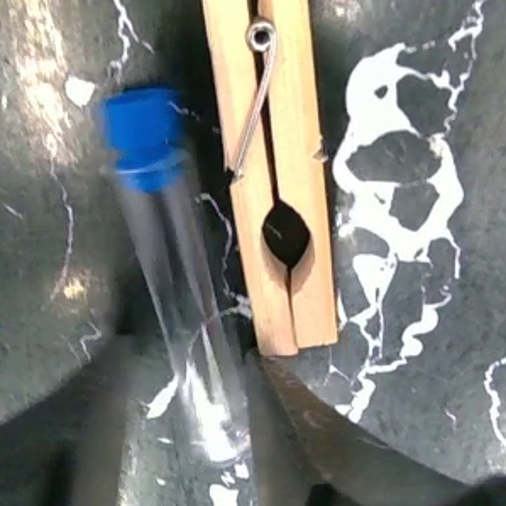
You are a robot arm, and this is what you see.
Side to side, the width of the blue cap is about 14 mm.
